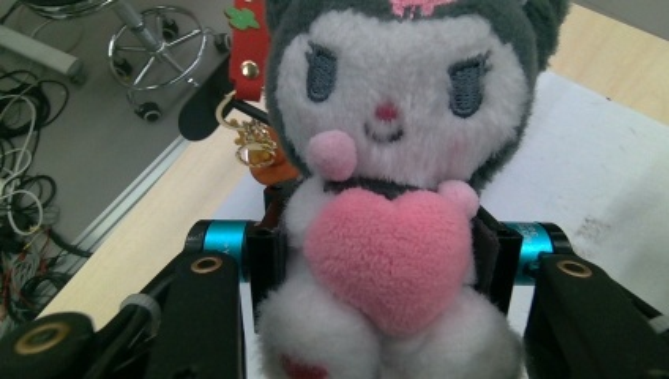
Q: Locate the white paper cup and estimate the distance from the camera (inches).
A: Not in view
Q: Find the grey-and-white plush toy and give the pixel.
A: <387, 182>
